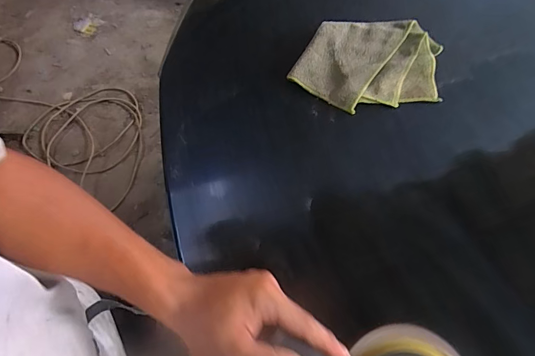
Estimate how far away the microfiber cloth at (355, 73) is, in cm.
57.4
